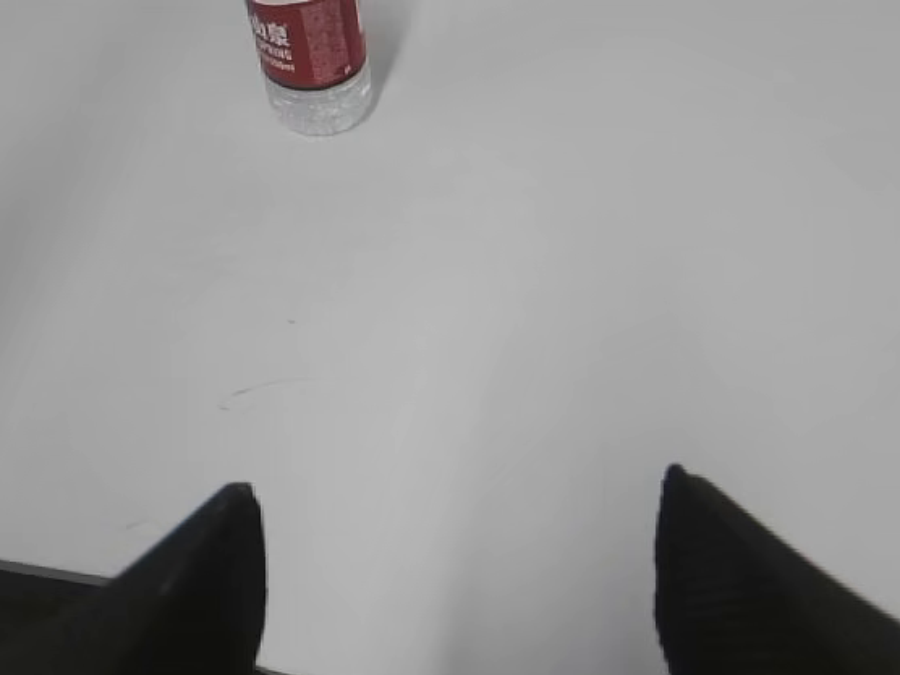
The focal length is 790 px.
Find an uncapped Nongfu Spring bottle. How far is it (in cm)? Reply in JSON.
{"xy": [311, 57], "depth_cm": 42.7}
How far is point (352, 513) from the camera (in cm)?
34.4
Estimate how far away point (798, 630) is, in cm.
8.2
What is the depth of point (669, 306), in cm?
40.2
